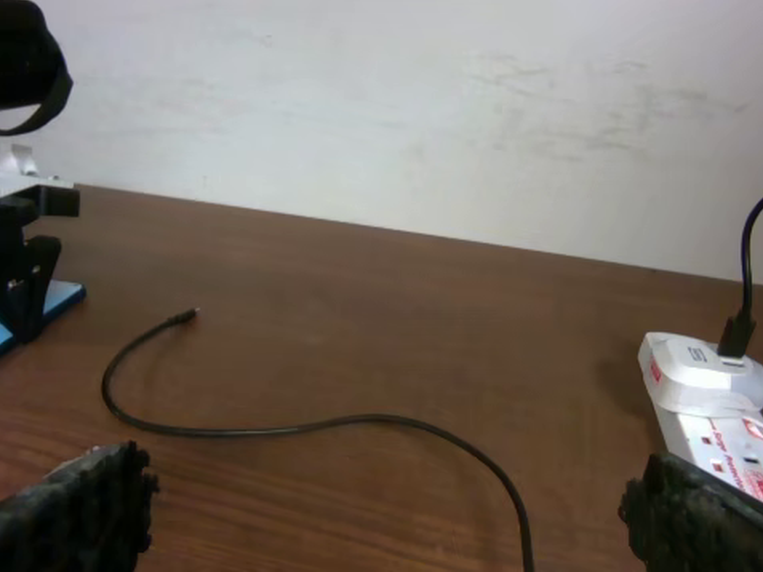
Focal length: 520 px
Scanning the photo from its left edge to its right, does the centre come after or before the white adapter near (707,360)? before
Which direction, left or right, would you tug the white adapter near (707,360) to get it nearer the middle of the image? left
If the next step is grabbing the socket near (728,419), which way, right or left in the camera image, should the gripper head? right
